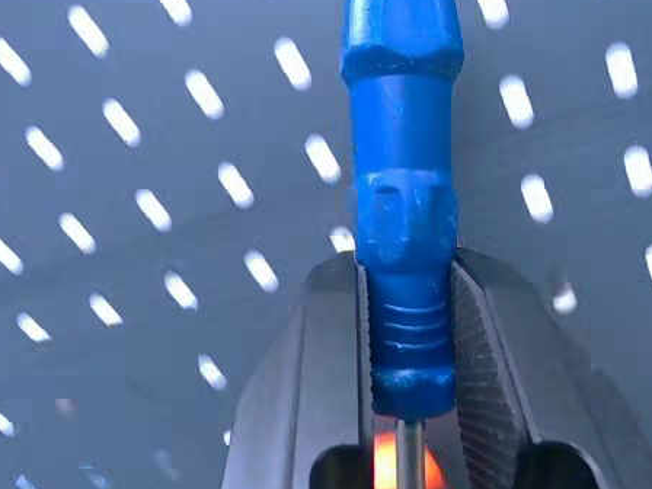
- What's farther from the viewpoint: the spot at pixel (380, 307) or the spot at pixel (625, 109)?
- The spot at pixel (625, 109)
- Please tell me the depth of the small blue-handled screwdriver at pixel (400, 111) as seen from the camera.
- 85 mm
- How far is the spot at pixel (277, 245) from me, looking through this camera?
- 139 mm
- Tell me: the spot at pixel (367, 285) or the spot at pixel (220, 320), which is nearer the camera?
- The spot at pixel (367, 285)
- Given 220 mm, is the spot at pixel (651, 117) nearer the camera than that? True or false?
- True
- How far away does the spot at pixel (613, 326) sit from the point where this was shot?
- 131 mm
